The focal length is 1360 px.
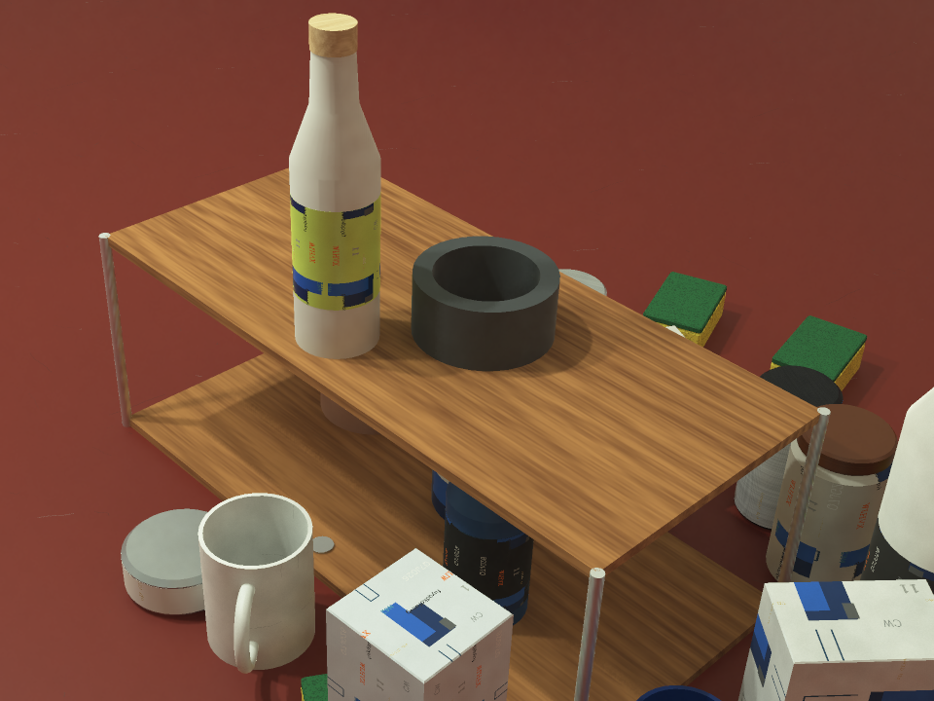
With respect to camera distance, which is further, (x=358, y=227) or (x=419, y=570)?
(x=358, y=227)

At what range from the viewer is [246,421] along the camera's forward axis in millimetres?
1174

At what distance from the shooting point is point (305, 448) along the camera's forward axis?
1.15 m

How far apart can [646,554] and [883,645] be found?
11.75 inches

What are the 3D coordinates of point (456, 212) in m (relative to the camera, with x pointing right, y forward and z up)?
(-0.011, 1.515, 0.153)

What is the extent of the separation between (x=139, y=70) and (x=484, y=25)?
0.51 m

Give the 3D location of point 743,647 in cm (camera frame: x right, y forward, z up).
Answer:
(20.0, 98.9, -21.5)

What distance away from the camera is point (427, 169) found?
1599 millimetres

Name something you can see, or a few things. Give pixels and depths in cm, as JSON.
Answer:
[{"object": "sponge", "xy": [688, 306], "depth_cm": 130.7}, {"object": "coin", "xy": [322, 544], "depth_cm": 104.6}]

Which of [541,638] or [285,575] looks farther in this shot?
[541,638]

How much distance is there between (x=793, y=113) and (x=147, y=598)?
1139 millimetres

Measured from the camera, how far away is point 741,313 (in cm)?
136.7

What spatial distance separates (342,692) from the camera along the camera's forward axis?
0.74m

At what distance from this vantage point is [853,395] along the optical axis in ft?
4.12

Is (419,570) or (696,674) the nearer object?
(419,570)

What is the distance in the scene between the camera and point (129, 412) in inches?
45.90

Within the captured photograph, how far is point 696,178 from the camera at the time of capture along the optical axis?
5.280 feet

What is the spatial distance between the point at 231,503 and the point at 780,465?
0.42 metres
